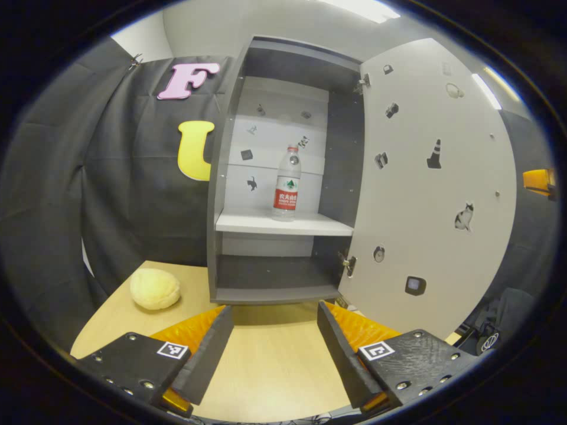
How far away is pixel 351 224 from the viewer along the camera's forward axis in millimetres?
518

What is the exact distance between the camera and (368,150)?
433mm

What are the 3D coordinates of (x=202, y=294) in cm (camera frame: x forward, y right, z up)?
(58.7, -29.4, -34.4)

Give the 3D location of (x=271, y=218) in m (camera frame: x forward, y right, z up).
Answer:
(0.520, -0.032, -0.019)

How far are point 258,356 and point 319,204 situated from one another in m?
0.638

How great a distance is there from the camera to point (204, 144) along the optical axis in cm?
73.8

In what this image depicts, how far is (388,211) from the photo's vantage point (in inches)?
14.09

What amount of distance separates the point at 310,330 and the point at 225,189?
613mm

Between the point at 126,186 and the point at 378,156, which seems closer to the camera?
the point at 378,156

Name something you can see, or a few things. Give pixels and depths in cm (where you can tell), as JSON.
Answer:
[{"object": "bottle", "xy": [287, 183], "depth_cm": 48.8}, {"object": "shelf", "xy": [282, 224], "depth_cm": 48.4}, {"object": "cabinet", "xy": [229, 177]}]

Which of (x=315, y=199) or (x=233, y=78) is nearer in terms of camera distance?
(x=233, y=78)

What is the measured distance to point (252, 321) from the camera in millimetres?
496

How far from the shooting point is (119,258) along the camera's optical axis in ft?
2.177

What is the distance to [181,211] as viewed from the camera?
74.4cm

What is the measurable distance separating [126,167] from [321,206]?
35.73 inches

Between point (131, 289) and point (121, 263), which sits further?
point (121, 263)

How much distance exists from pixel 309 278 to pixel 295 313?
0.508ft

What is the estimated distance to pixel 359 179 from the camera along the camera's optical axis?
486 mm
